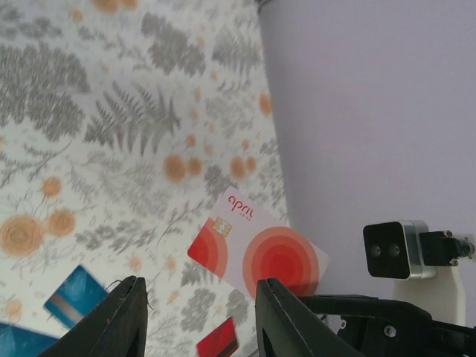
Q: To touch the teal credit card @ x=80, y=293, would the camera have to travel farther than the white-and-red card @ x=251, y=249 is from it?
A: yes
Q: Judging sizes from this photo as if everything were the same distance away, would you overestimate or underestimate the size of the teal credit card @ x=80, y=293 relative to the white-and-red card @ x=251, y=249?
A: underestimate
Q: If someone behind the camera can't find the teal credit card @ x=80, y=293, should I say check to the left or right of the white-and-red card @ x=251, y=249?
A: left
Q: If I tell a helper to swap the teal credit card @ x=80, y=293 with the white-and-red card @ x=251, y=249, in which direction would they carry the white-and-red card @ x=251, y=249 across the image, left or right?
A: left
